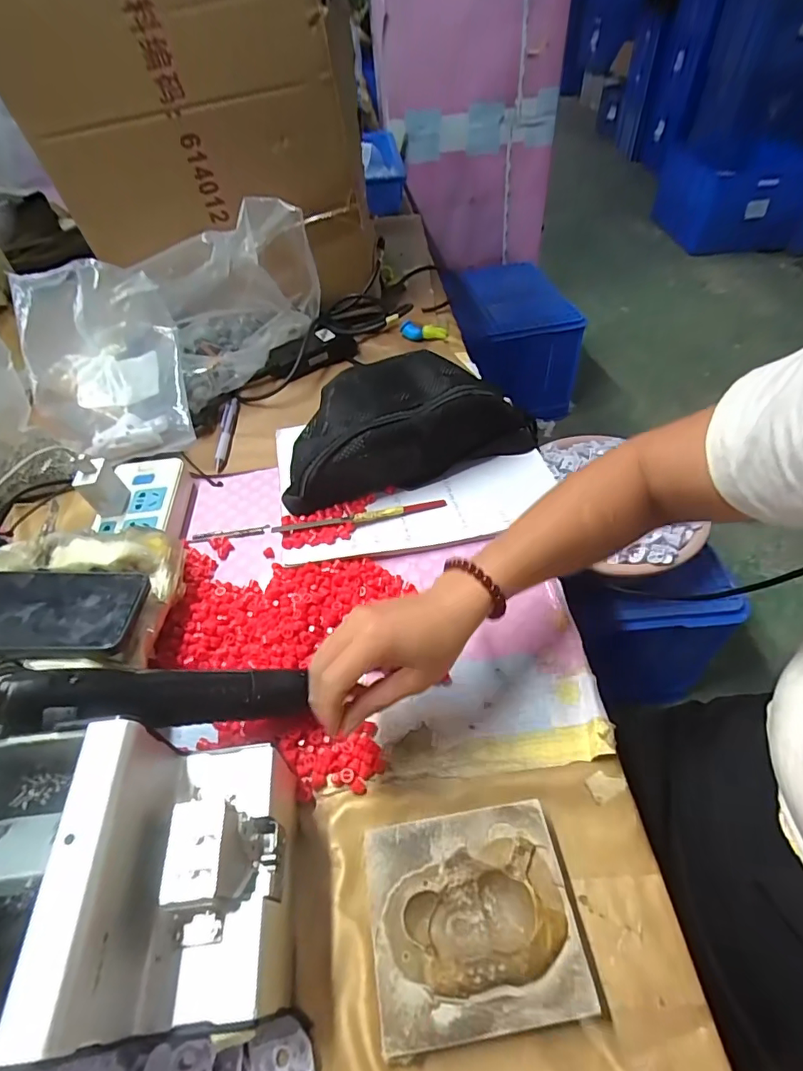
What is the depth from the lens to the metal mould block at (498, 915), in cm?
29.6
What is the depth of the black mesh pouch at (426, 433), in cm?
54.8
